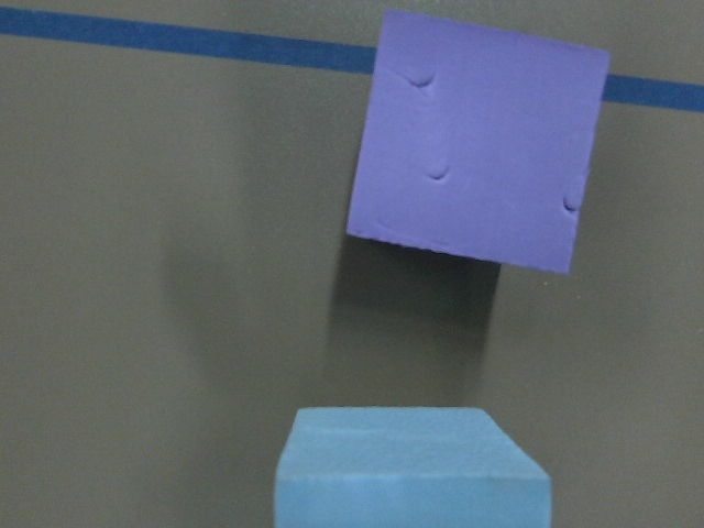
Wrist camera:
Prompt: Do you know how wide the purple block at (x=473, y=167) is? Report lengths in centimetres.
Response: 6.0 centimetres

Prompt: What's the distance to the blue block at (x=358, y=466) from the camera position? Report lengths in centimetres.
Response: 10.4 centimetres

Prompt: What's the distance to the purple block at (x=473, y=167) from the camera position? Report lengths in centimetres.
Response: 13.4 centimetres

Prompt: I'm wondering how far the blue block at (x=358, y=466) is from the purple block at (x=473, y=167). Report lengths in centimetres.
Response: 8.0 centimetres

